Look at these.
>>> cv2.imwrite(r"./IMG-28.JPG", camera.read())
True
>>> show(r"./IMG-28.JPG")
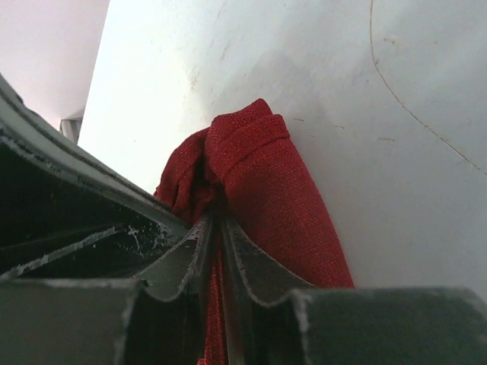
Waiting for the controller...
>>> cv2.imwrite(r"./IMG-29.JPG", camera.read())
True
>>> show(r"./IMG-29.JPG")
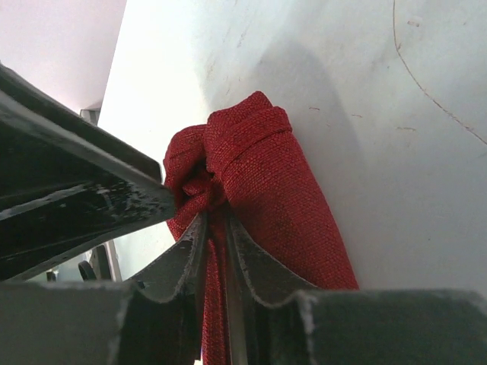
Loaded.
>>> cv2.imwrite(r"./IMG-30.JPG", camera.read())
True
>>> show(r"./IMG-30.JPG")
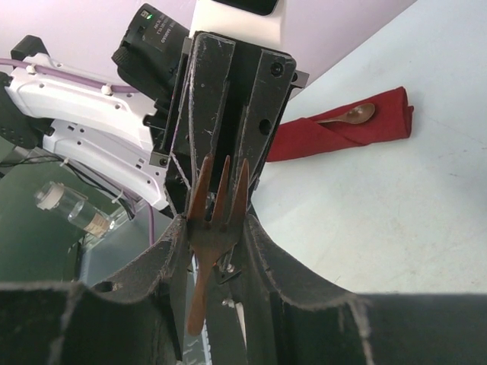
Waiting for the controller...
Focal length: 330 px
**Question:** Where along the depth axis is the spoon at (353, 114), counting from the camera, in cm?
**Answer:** 54.9

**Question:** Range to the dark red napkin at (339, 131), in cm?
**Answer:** 56.1

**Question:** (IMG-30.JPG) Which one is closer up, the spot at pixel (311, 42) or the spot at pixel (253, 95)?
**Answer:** spot at pixel (253, 95)

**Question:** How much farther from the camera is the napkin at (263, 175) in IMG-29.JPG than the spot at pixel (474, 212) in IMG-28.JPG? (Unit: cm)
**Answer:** 2.4

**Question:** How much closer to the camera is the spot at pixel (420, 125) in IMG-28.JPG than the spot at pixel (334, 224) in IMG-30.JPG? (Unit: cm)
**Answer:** 39.3

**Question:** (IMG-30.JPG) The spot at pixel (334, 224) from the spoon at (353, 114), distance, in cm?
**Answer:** 19.0

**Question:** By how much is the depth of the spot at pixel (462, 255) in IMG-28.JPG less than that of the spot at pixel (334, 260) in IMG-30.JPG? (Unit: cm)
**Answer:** 36.7

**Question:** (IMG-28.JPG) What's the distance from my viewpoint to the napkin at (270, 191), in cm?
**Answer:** 11.3

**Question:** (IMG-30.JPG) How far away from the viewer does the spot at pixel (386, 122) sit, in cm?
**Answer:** 50.7

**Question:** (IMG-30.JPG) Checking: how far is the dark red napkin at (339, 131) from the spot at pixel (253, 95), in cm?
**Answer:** 40.8

